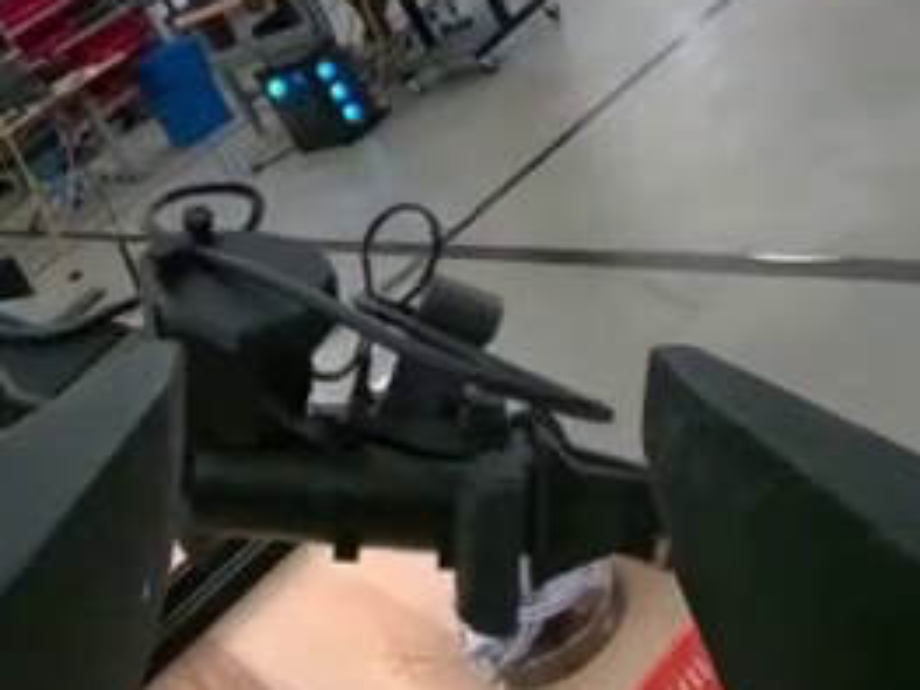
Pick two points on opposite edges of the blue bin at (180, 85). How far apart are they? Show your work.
Actual span ~ 50.8 cm
Opposite edges: (161, 46), (206, 137)
Span in pixels = sqrt((206 - 161)**2 + (137 - 46)**2) = 102 px
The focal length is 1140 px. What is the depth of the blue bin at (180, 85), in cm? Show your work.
Distance from the camera = focal length * actual span / span in pixels = 1140 * 50.8 / 102 = 567.8 cm
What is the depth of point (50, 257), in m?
5.304
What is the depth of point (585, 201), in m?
3.426
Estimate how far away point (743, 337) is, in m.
2.419
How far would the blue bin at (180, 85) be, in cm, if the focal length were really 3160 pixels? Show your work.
Distance from the camera = focal length * actual span / span in pixels = 3160 * 50.8 / 102 = 1573.8 cm
